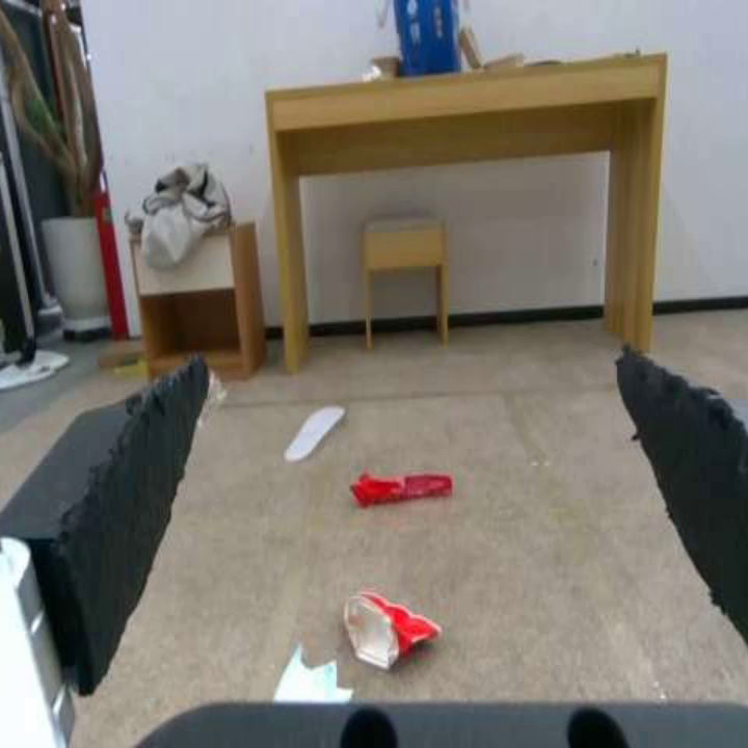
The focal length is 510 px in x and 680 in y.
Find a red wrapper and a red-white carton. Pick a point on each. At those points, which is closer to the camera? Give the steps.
Red wrapper: pixel (401, 485), depth: about 114.3 cm
Red-white carton: pixel (386, 625), depth: about 76.7 cm
Comparison: 76.7 < 114.3
Answer: red-white carton
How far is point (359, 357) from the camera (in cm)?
206.1
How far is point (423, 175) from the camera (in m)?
2.245
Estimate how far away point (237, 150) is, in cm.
230.0
